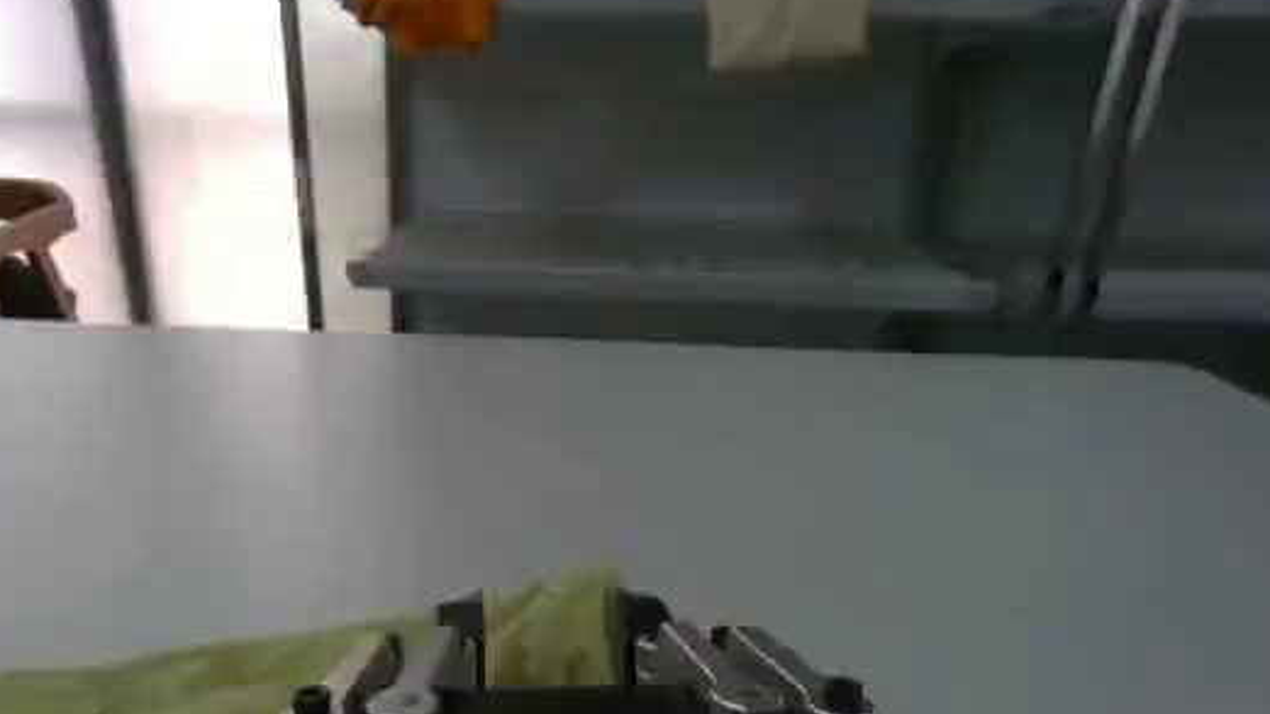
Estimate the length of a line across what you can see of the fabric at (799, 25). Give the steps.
Physical size ≈ 19.2 cm
Edges: (708, 25), (866, 25)
Size in the image = 866 - 708 = 158 px
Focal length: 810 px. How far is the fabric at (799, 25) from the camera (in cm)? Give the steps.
Distance = focal length * physical size / size in the image = 810 * 19.2 / 158 = 98.4 cm
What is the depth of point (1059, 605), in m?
0.317
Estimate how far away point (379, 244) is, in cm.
126.5
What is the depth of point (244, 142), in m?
1.694
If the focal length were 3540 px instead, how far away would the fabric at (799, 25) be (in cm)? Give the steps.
Distance = focal length * physical size / size in the image = 3540 * 19.2 / 158 = 430.2 cm
